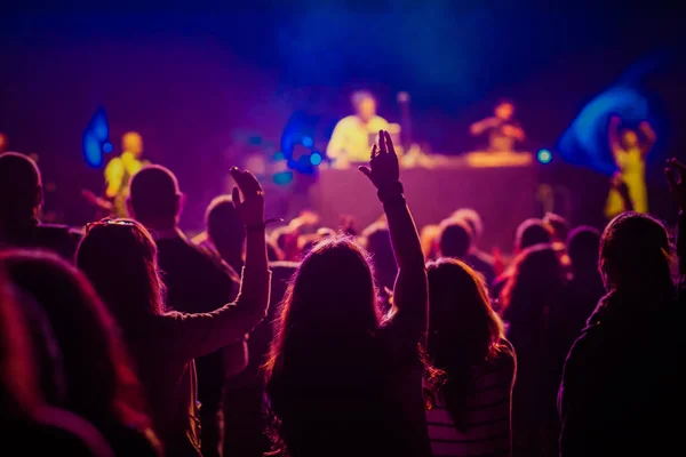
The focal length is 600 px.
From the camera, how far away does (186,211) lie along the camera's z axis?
12953 millimetres

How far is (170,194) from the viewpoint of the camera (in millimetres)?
3236

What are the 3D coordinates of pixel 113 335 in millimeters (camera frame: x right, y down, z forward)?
(-518, 242, 1351)

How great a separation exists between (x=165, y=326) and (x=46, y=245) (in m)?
1.49

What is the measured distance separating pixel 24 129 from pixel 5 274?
1208 cm

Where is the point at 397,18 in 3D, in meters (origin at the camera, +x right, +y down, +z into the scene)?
(1.20, -4.64, 13.22)

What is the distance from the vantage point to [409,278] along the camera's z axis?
6.83ft

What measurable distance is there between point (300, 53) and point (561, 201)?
666 cm

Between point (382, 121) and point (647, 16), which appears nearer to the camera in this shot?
point (382, 121)

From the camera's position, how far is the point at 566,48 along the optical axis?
44.8ft

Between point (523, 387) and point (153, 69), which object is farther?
point (153, 69)

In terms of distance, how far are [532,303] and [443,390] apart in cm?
173

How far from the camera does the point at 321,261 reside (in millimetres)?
1994

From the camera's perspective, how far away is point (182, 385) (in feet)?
7.44

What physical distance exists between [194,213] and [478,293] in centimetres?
1117

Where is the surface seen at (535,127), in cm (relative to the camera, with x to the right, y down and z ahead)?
(453, -238, 1406)

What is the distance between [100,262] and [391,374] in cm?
104

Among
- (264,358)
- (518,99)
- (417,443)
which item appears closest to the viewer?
(417,443)

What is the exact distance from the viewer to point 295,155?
9.63m

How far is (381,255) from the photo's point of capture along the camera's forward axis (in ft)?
13.3

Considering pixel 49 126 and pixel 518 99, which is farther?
pixel 518 99

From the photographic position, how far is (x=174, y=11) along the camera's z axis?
11.9m

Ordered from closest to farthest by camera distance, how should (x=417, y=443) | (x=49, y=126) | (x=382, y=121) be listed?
(x=417, y=443) < (x=382, y=121) < (x=49, y=126)
